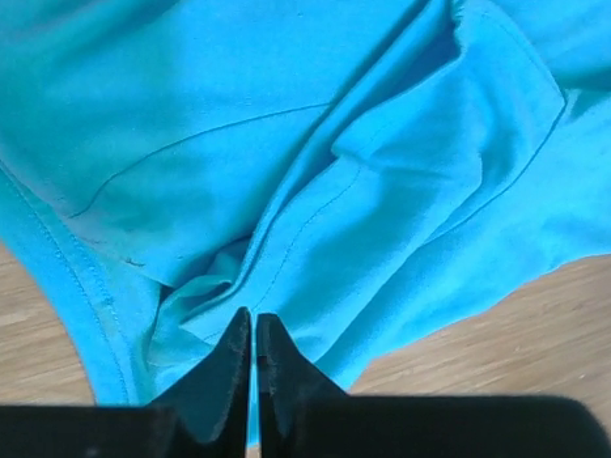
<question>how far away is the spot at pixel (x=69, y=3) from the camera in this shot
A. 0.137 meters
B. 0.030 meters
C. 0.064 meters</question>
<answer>A</answer>
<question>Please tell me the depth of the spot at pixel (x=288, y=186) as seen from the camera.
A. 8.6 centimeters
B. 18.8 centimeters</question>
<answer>B</answer>
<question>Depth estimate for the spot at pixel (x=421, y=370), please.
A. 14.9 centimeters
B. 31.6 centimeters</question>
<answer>B</answer>
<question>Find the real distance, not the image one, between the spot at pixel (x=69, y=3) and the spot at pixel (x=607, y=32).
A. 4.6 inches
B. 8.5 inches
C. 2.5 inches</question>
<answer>B</answer>
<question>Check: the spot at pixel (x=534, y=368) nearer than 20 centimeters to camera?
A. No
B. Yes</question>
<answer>A</answer>
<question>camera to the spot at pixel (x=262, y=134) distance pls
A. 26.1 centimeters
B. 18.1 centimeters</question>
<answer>B</answer>
